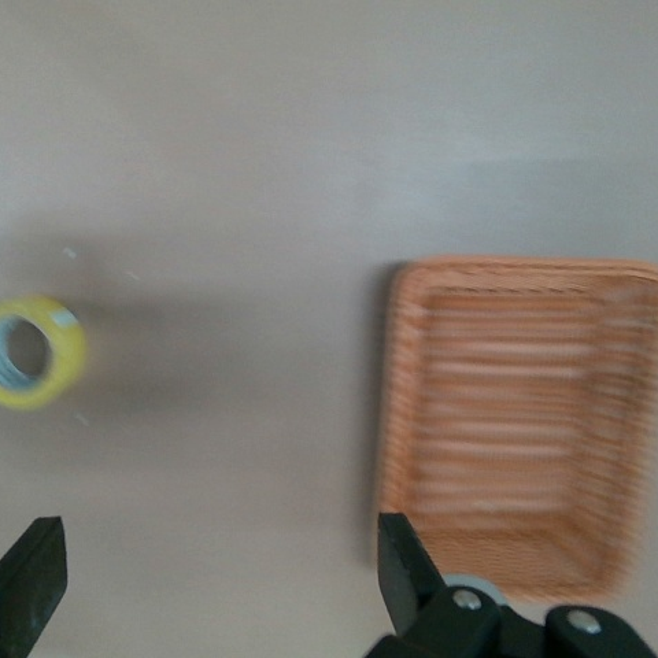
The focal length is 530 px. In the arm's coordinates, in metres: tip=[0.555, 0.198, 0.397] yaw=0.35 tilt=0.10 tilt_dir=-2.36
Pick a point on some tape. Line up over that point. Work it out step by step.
Tape: at (17, 390)
Spot straight below the gripper: (277, 329)
Gap right in the image ≈ -0.262 m
Gap up in the image ≈ -0.056 m
Image right, in the arm's axes = (cos(yaw), sin(yaw)) = (cos(0.35), sin(0.35)) = (0.939, 0.343)
Image up, in the arm's axes = (-sin(yaw), cos(yaw)) = (-0.343, 0.939)
Move = gap right × image right + gap up × image up = -0.262 × (0.939, 0.343) + (-0.056) × (-0.343, 0.939) = (-0.227, -0.142) m
Goal = tip + move = (0.555, 0.198) + (-0.227, -0.142) = (0.328, 0.056) m
Distance to move = √((-0.227)² + (-0.142)²) = 0.268 m
Lined up to begin with (within 0.02 m)? 0.268 ≥ 0.02, so no
